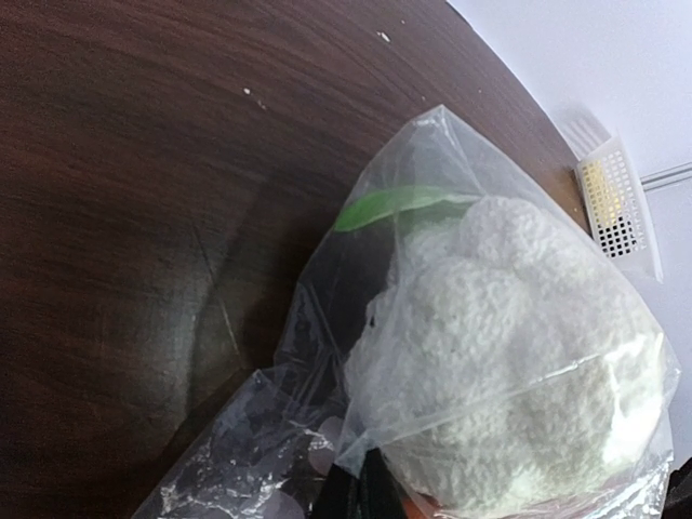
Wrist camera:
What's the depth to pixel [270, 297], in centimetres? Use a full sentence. Pixel [270, 297] sits 13.5 cm from the camera.
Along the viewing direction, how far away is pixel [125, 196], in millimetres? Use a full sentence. The z-distance from the camera to pixel [125, 196] is 105 mm.
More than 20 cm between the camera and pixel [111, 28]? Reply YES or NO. NO.
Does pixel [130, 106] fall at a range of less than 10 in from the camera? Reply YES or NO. YES.
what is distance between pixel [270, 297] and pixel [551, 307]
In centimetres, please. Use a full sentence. From pixel [270, 297] to pixel [551, 307] it is 10.0 cm.
